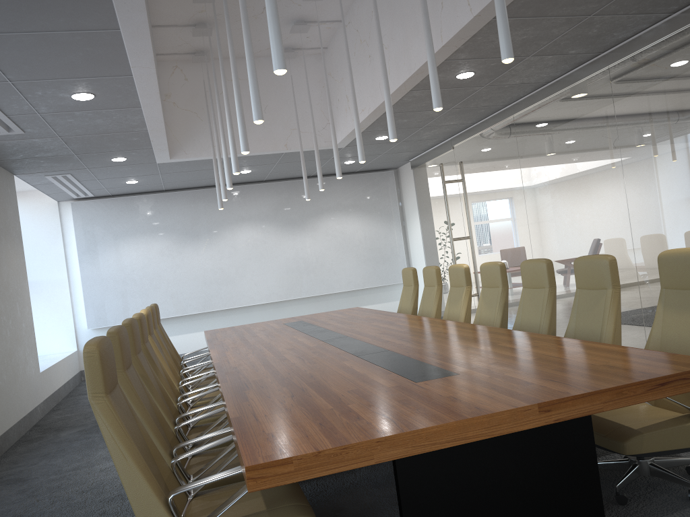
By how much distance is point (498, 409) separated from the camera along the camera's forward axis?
101 inches

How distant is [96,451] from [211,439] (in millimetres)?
2548

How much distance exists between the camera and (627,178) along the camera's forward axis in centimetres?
652

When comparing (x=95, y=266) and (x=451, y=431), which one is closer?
(x=451, y=431)

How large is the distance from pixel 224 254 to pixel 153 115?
5.75 meters

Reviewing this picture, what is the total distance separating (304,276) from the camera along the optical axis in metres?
12.5

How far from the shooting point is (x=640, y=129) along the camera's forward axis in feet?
20.5

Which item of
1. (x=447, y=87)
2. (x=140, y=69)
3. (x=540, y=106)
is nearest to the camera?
(x=140, y=69)

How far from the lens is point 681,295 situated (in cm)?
383

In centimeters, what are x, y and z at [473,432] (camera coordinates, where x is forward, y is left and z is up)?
(249, -53, -73)

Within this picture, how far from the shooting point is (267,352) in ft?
17.6

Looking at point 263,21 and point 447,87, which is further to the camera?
point 263,21

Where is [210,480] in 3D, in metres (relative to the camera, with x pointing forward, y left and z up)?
(2.74, 0.62, -1.02)

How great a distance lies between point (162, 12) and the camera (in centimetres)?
744

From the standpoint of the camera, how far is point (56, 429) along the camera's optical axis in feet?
24.6

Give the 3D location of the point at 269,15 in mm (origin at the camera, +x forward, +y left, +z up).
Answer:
(3083, 391, 1257)

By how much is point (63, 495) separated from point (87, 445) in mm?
1609

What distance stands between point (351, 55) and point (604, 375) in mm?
6485

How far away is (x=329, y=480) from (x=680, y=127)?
15.2 ft

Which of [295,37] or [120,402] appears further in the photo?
[295,37]

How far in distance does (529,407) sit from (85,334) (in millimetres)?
10798

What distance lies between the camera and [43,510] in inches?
183

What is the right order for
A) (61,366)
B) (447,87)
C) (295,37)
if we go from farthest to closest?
1. (61,366)
2. (295,37)
3. (447,87)
